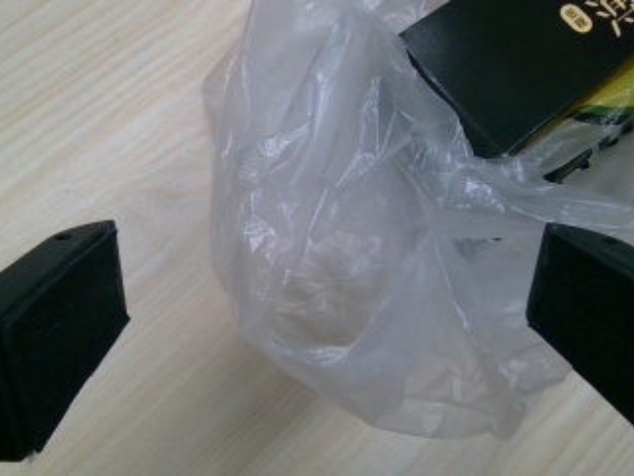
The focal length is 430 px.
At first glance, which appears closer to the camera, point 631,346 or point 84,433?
point 631,346

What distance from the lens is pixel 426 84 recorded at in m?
0.139

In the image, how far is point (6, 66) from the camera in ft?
0.585

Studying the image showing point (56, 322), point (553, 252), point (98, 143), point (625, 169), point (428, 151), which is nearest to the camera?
point (56, 322)

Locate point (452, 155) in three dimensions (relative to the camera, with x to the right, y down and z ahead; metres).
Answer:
(0.040, -0.024, 0.130)

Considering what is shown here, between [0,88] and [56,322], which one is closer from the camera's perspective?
[56,322]

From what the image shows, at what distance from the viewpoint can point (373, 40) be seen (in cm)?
13.9

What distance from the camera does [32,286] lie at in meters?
0.066

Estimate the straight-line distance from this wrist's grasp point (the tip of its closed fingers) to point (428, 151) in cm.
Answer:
4.6

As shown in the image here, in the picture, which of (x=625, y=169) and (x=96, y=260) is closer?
(x=96, y=260)

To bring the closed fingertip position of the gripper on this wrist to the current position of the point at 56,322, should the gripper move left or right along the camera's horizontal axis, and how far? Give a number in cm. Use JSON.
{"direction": "left", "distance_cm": 4.8}

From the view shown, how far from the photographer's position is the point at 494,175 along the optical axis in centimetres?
13.2

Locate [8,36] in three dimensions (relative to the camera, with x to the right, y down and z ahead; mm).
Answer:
(-136, -89, 182)

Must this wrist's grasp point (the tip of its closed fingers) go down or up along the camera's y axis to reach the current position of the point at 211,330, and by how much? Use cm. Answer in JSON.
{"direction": "down", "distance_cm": 3.3}

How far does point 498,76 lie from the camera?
14.5 centimetres

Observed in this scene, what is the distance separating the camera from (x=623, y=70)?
154 millimetres

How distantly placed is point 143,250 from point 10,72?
3.95 inches

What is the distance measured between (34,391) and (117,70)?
0.160m

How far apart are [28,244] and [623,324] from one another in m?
0.187

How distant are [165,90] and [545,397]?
0.201 m

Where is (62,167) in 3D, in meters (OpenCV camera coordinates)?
(-0.105, -0.029, 0.171)

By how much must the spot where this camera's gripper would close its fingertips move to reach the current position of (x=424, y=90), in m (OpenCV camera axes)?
(0.030, -0.049, 0.026)

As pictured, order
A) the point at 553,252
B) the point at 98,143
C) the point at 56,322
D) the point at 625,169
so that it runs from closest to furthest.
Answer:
the point at 56,322 < the point at 553,252 < the point at 98,143 < the point at 625,169

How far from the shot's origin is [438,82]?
0.141 m

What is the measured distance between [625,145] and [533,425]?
0.128 m

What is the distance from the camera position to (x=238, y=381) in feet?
0.525

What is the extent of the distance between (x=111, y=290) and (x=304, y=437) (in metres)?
0.102
